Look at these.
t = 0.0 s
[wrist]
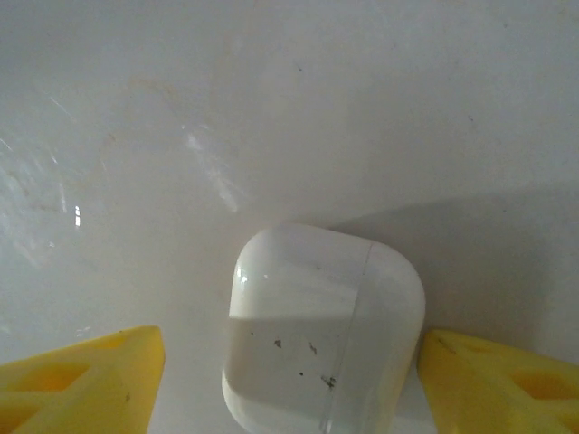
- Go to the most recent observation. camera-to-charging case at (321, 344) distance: 7.9 centimetres.
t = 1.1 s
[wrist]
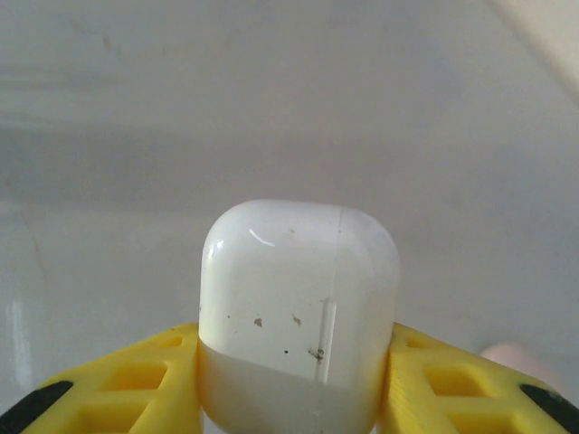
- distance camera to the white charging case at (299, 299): 7.1 centimetres.
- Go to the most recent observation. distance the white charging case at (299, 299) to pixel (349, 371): 1.8 centimetres.
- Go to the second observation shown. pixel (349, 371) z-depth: 7.2 centimetres.
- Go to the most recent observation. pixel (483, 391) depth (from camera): 6.2 centimetres.
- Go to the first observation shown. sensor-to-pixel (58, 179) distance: 11.1 centimetres.
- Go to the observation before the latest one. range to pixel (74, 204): 11.2 centimetres.
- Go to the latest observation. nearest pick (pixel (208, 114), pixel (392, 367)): Pixel (392, 367).
